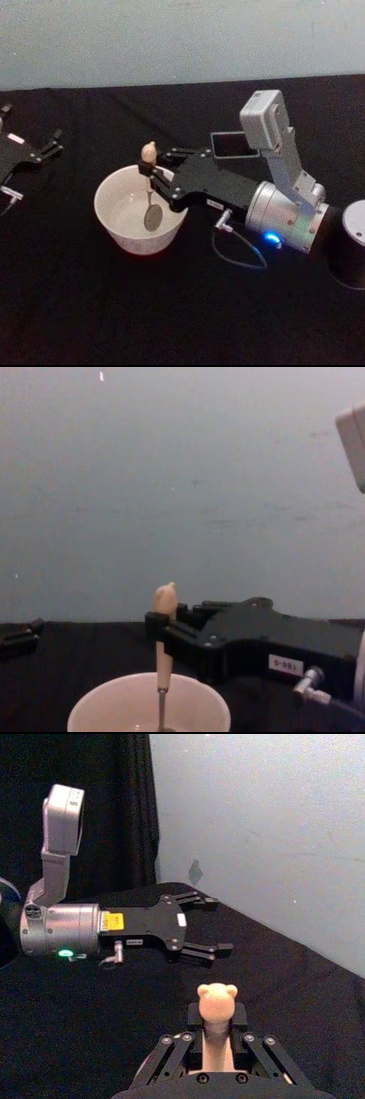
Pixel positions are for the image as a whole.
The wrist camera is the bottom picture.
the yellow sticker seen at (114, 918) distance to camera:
0.341 m
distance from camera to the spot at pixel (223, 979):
0.459 m
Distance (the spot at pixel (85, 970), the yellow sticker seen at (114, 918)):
0.182 m
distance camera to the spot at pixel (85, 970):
0.484 m
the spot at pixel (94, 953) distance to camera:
0.336 m
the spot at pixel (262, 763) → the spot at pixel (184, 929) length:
0.384 m
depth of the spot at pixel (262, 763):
0.535 m
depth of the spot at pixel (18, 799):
0.779 m
